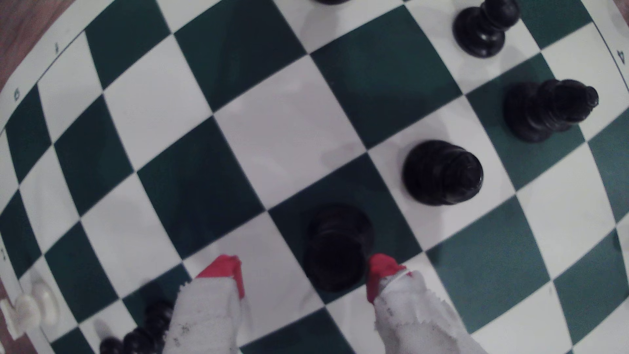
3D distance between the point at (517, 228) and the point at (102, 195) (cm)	15.2
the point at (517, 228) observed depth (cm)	12.3
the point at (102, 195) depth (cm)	13.4
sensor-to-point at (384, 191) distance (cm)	12.6
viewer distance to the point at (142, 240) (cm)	13.3
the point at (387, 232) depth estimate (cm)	12.7
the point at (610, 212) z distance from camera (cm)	11.9
